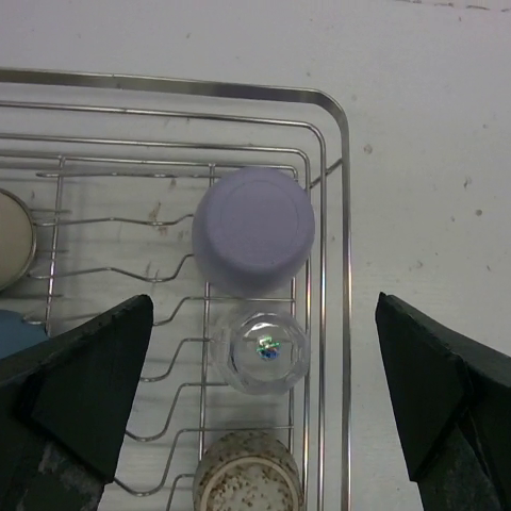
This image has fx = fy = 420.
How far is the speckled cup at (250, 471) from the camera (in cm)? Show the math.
Actual size ≈ 6.1 cm
Edges: (197, 471), (297, 471)
Size in the image = 297 - 197 = 100 px
Distance = focal length * actual size / size in the image = 420 * 6.1 / 100 = 25.6 cm
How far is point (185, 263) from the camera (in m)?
0.321
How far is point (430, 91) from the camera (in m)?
0.360
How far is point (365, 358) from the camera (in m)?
0.324
